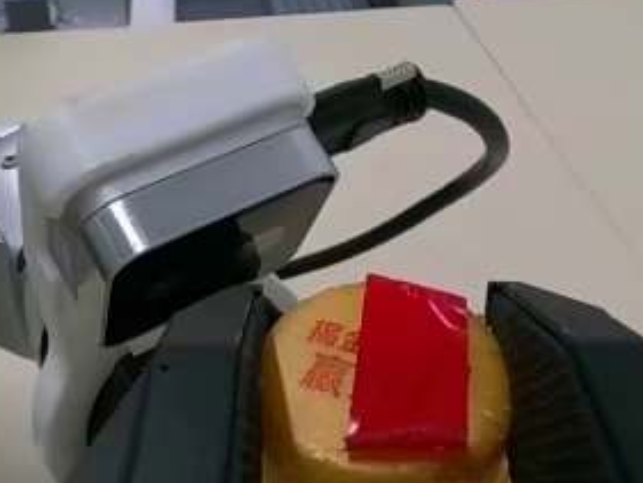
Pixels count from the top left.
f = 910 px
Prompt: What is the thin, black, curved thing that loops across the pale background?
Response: A cable

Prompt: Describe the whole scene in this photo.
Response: Two dark gripper jaws hold a rounded yellow object with red Chinese characters and a shiny red strip on top. To the left, a silver and black device sits in a white mount with a black cable looping out of it. A pale, cream-coloured surface fills most of the background.

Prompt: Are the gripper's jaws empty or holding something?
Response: They are holding something between them.

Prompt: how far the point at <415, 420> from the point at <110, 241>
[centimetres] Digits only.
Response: 6

